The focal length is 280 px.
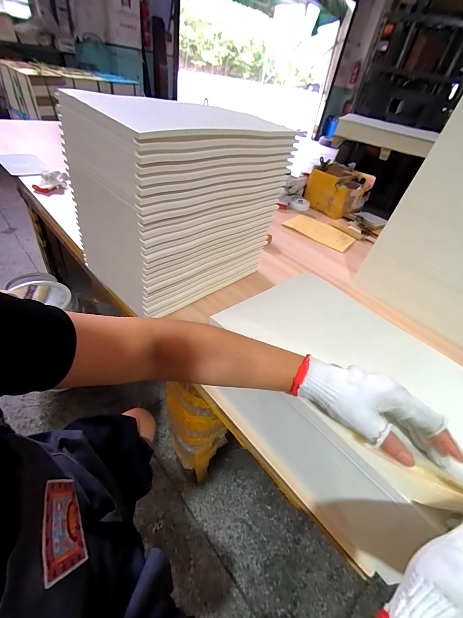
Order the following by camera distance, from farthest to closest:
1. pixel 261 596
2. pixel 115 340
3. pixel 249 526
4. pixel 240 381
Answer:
pixel 249 526, pixel 261 596, pixel 240 381, pixel 115 340

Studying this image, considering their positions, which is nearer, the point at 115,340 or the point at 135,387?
the point at 115,340

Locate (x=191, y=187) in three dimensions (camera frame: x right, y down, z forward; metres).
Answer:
(-0.067, -0.203, 0.469)

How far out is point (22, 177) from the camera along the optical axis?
42.43 inches

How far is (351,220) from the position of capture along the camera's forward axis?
1.150 metres

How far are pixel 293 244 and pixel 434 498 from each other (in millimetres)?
839

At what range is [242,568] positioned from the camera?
0.949m

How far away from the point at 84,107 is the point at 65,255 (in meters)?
1.369

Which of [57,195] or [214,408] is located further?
[57,195]

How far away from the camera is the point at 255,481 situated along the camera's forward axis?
1.156 m

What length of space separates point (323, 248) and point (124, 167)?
76.6cm

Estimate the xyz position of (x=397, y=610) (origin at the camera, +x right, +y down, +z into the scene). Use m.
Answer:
(0.129, 0.235, 0.220)

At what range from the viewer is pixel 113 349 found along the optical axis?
31.1 cm

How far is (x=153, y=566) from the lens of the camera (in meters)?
0.496

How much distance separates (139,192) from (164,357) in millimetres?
249

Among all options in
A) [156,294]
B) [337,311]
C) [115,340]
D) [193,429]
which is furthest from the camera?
[193,429]

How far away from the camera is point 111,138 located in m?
0.419

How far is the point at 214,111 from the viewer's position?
2.311 feet

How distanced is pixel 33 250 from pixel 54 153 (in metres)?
1.200

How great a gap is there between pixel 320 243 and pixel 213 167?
0.663m

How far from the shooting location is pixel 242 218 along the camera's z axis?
0.624 meters

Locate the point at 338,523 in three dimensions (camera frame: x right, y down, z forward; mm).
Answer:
(141, 282, 371)

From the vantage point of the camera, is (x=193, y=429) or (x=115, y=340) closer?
(x=115, y=340)
